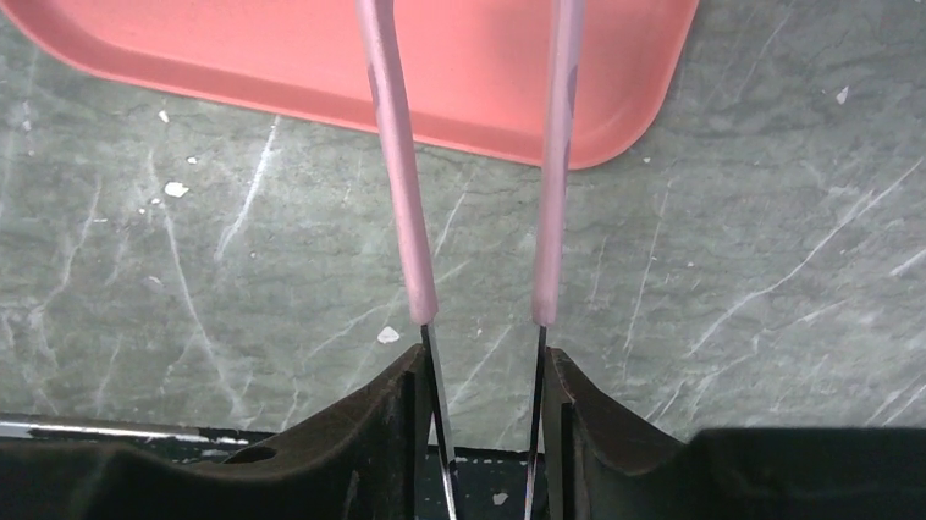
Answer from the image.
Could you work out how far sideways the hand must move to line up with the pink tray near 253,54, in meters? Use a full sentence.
The horizontal offset in the image from the tool tip to the pink tray near 253,54 is 0.085 meters left.
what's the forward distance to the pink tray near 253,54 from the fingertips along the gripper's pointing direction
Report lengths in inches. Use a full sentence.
Along where the gripper points, the separation between its tips and the pink tray near 253,54 is 4.0 inches.
